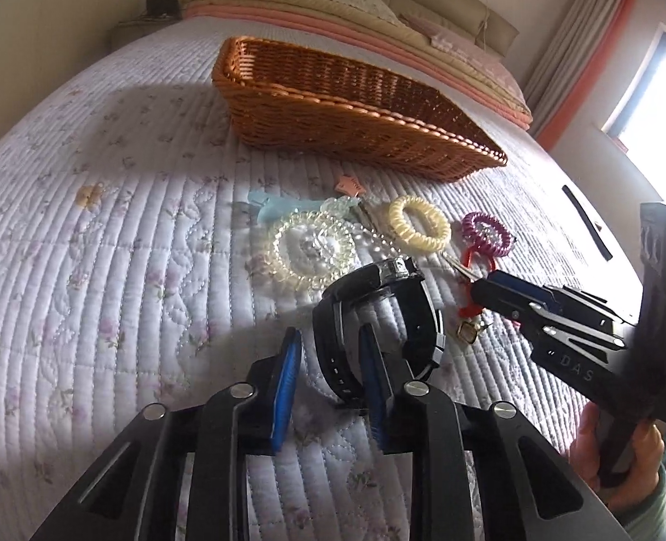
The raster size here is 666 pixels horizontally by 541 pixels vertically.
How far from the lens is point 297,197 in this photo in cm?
19.3

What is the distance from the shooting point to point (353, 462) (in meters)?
0.105

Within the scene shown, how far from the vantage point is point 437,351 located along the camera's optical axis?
125 millimetres

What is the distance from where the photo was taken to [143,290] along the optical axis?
0.386 feet

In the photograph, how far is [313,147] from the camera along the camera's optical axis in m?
0.216

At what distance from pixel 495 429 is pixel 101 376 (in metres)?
0.141

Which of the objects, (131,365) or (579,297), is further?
(579,297)

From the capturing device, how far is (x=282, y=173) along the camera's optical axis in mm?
203

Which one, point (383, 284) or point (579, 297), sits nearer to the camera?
point (383, 284)

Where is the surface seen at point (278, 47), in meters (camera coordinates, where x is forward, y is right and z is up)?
(0.249, -0.060, 0.247)

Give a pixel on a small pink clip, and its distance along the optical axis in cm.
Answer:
(350, 184), 20.5 cm

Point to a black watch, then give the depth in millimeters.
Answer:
(378, 314), 156 millimeters

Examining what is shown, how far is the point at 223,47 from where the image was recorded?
0.191 metres

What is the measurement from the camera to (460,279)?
0.655ft

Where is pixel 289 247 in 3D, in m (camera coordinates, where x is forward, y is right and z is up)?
(0.164, -0.024, 0.013)

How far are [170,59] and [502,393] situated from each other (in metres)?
0.540

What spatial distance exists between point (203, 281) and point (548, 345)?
17.2 cm

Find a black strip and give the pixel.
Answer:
(597, 239)

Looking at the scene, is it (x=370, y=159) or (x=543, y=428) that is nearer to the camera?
(x=543, y=428)

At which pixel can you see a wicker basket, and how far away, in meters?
(354,110), 0.167 meters

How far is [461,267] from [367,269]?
4.48 inches
